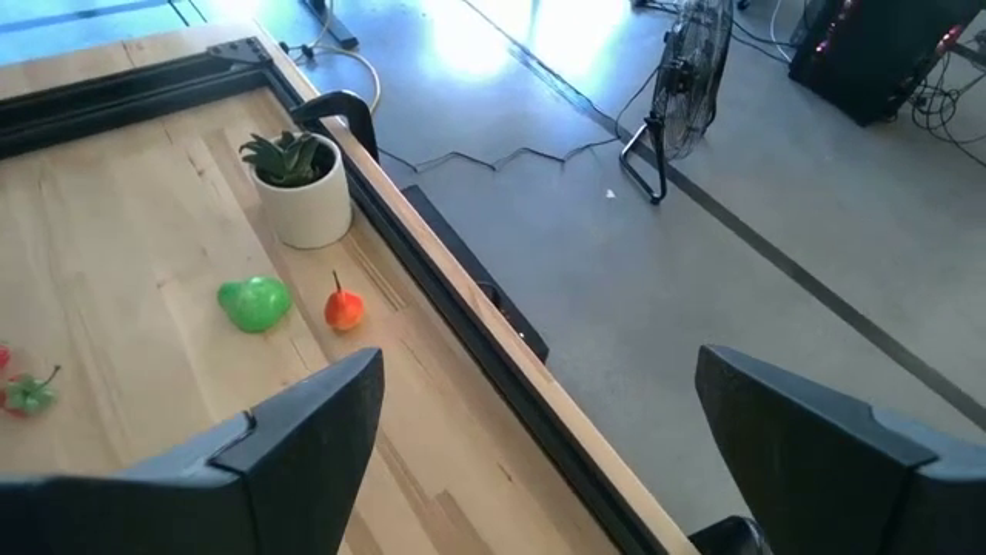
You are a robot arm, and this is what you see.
end effector lateral offset to the small potted plant ... left 18 centimetres
left or right the orange-red fruit near (342,309) ... left
lateral correction for the green fruit near (253,302) ... left 21 centimetres
the orange-red fruit near (342,309) distance from lens ... 40 centimetres
